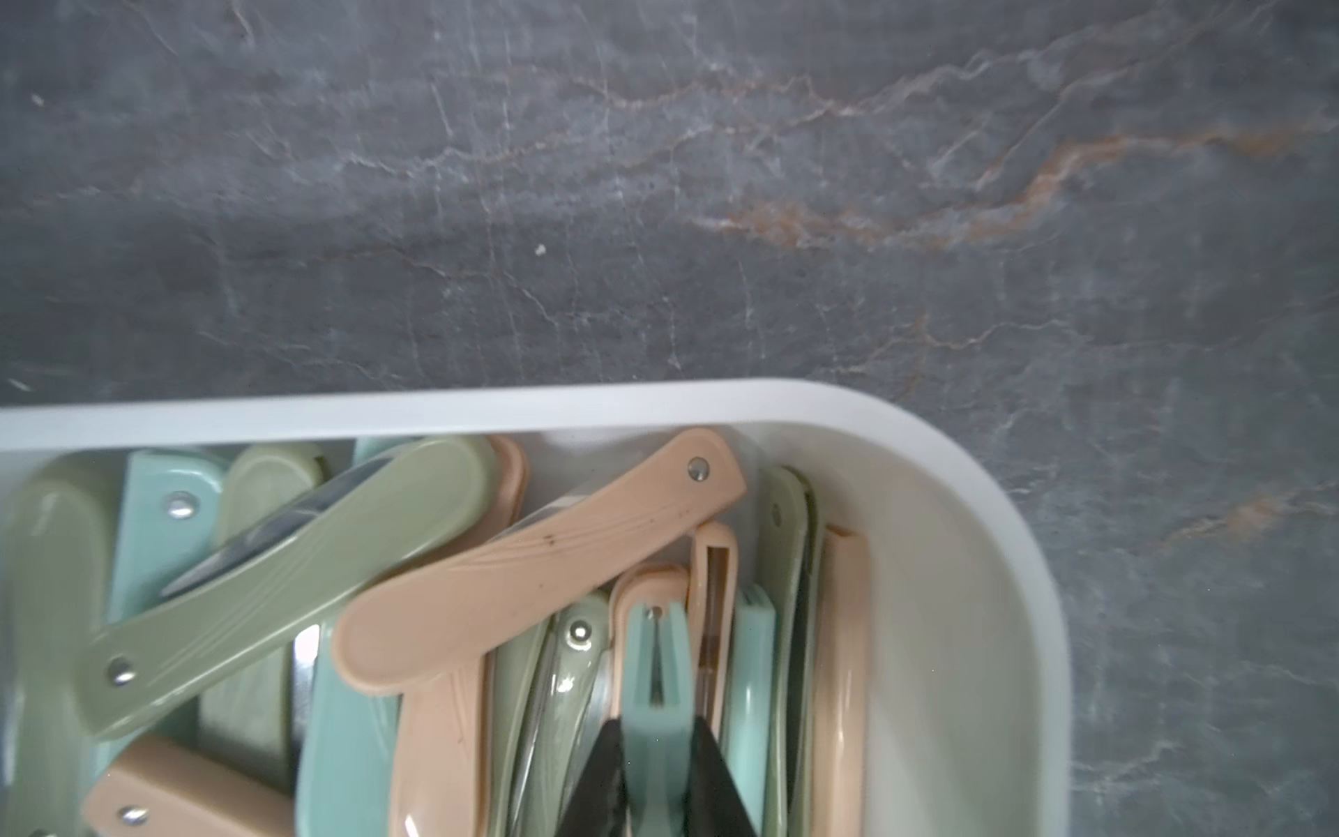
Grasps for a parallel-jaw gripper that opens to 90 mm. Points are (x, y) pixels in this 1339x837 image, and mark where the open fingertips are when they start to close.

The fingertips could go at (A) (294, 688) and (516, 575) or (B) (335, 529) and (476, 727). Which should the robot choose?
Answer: B

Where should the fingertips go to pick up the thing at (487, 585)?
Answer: [[389, 520], [483, 701]]

